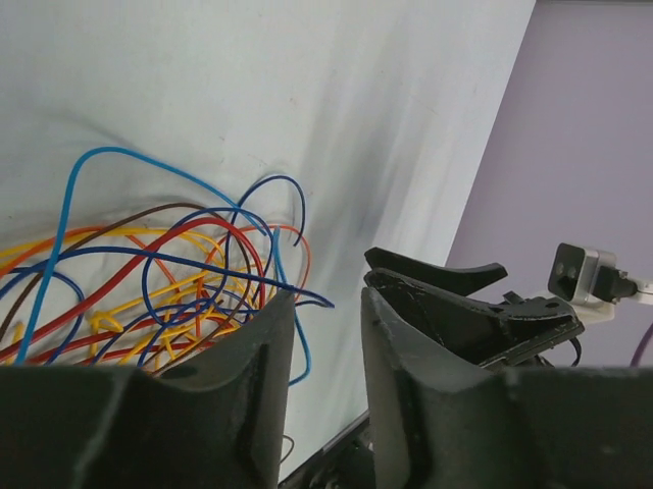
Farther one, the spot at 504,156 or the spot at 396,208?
spot at 504,156
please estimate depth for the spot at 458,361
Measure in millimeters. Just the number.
81
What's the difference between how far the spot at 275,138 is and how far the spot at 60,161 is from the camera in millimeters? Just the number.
88
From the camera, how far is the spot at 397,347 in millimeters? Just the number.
87
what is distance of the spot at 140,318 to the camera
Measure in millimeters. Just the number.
176
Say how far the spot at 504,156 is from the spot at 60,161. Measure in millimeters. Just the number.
733
